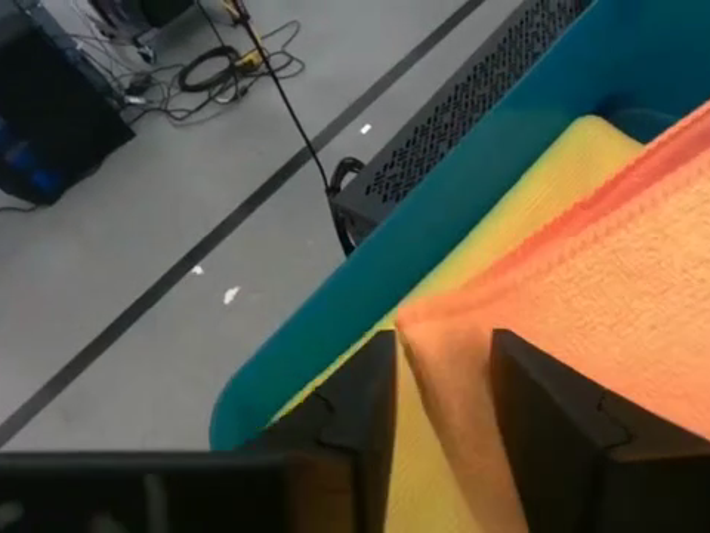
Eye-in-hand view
Could you work out how far sideways the hand must move to line up with the yellow towel at (590,153)? Tell me briefly.
Answer:
Best guess: 7.4 centimeters to the right.
how about the yellow towel at (590,153), up or down from the gripper axis in the gripper cam? Tell me briefly.
Answer:
Direction: up.
If I'm looking through this camera, how far away is the yellow towel at (590,153)? Tell me briefly.
Answer:
Estimated at 21.4 centimeters.
